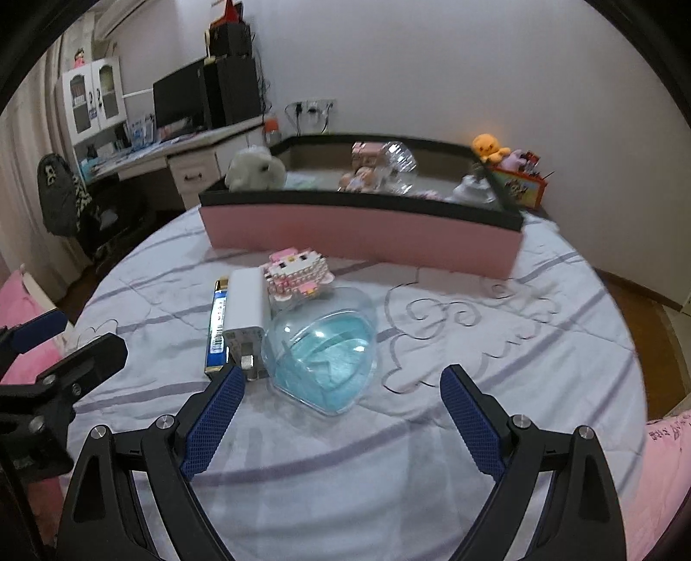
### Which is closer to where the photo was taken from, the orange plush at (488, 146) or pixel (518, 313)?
Pixel (518, 313).

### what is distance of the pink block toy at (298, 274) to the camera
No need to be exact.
164 mm.

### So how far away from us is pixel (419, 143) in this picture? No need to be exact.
316 mm.

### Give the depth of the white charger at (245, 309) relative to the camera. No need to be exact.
130 mm.

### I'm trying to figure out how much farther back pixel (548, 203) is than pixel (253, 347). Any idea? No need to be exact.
903 mm.

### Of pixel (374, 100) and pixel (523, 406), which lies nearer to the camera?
Pixel (523, 406).

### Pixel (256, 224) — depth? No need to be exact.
206 mm.

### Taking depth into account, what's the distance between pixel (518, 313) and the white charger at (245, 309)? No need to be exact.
174 mm.

